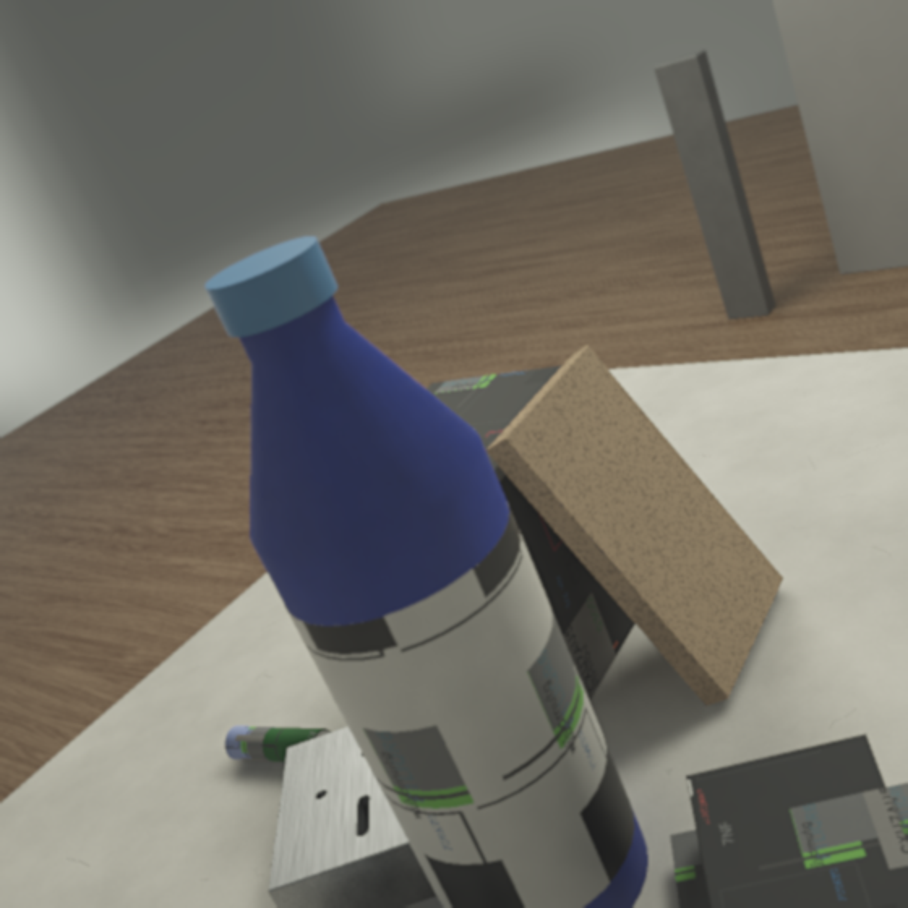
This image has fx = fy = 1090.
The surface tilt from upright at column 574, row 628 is 0°.
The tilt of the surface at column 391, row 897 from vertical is 0°.
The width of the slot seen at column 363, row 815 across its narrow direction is 0.2 inches.
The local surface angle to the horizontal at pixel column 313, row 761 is 0°.
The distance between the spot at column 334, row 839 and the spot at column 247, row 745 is 4.2 inches.
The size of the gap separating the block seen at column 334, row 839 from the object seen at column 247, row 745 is 0.5 inches.
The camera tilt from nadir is 68°.
